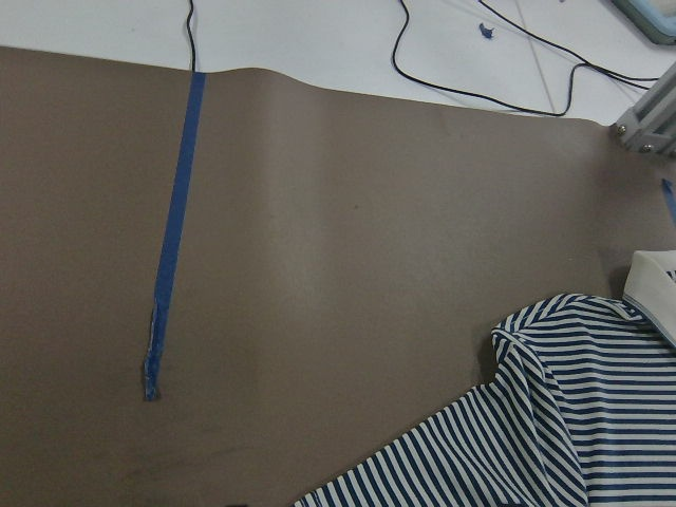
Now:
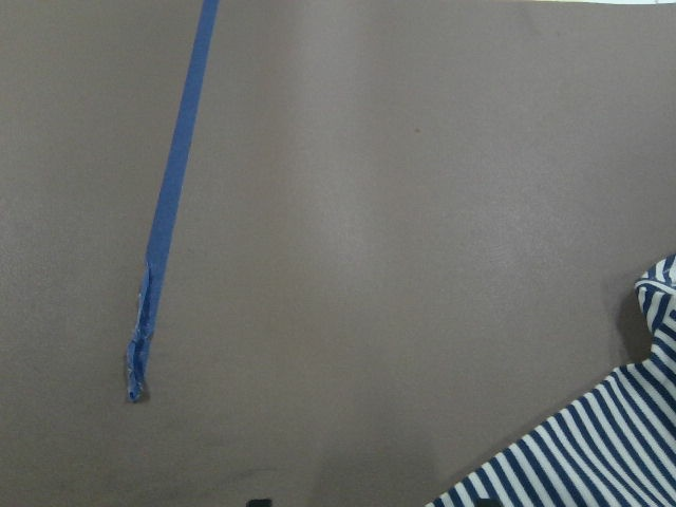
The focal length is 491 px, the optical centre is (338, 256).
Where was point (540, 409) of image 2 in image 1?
[423, 411]
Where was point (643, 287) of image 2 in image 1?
[495, 334]
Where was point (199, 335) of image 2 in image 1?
[195, 354]
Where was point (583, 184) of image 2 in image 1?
[468, 256]
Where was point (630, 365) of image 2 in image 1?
[482, 385]
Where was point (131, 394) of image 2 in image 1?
[148, 395]
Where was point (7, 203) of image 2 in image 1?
[44, 245]
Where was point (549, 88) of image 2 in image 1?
[453, 179]
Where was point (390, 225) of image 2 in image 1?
[333, 279]
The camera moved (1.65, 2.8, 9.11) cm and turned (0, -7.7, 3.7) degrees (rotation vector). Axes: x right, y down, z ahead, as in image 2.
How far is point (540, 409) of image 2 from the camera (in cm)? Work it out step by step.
In image 1: (423, 411)
Lens distortion: small
With the camera's turn undone = (423, 411) rotated by (0, 7.7, -3.7) degrees = (503, 408)
Disparity in x = 503 - 540 = -37 px
Pixels from centre = 503 - 338 = 165 px
Depth = (focal length × move right - pixels from centre × move ahead) / disparity = (491 × 1.65 - 165 × 9.11) / (-37) = (810.15 - 1503.15) / (-37) = -693 / (-37) = 18.7 cm
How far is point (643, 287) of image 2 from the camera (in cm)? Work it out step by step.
In image 1: (495, 334)
Lens distortion: small
With the camera's turn undone = (495, 334) rotated by (0, 7.7, -3.7) degrees = (577, 325)
Disparity in x = 577 - 643 = -66 px
Pixels from centre = 577 - 338 = 239 px
Depth = (focal length × move right - pixels from centre × move ahead) / disparity = (491 × 1.65 - 239 × 9.11) / (-66) = (810.15 - 2177.29) / (-66) = -1367.14 / (-66) = 20.7 cm
